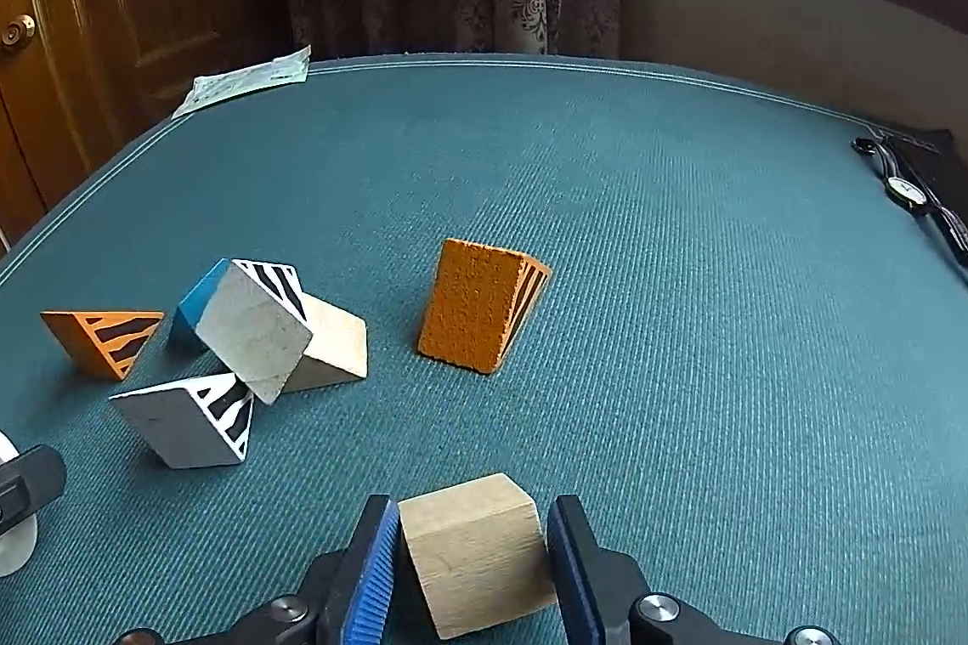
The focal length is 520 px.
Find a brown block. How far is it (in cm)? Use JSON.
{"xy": [104, 345], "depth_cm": 17.1}
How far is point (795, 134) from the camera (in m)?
0.29
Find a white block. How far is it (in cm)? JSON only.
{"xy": [255, 325], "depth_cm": 15.4}
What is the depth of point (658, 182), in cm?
25.0
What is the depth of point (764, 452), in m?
0.14
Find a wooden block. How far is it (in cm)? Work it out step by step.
Location: (477, 548)
Endpoints: (417, 572), (541, 536)
Apparent size = √((541 − 417)² + (572 − 536)²) = 129 px
True size ≈ 2.8 cm
Depth = focal length × true size ÷ apparent size = 520 × 2.8 ÷ 129 = 11.3 cm
